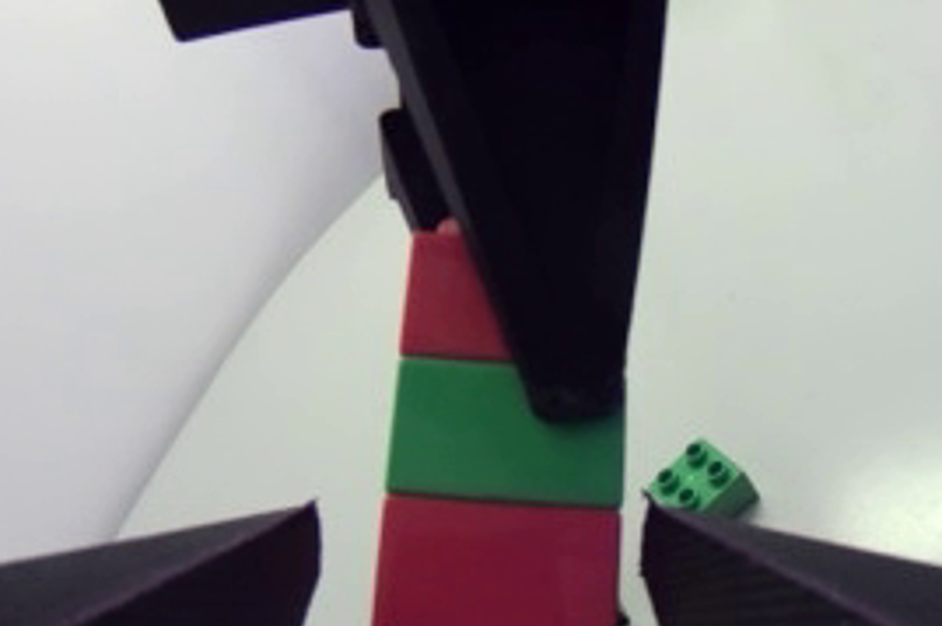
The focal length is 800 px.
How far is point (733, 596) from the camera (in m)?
0.09
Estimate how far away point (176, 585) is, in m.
0.07
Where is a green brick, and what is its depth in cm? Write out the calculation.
Position in the image: (478, 445)
Edge pixels: (394, 425), (621, 439)
Apparent size = sqrt((621 - 394)^2 + (439 - 425)^2) = 227 px
Real size ≈ 3.0 cm
Distance from the camera = focal length * real size / apparent size = 800 * 3.0 / 227 = 10.6 cm
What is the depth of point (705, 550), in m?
0.10
